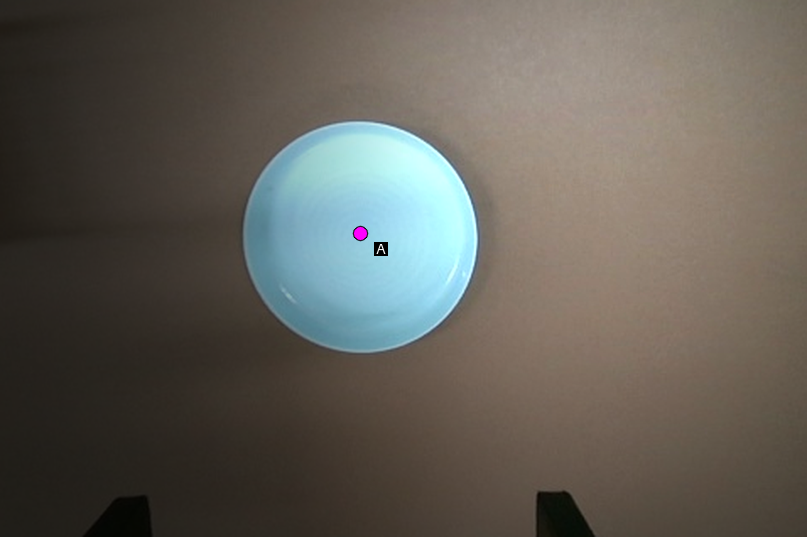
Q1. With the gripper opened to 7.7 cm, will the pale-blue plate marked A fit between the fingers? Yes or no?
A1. No.

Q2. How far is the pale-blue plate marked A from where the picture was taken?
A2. 52.4 cm.

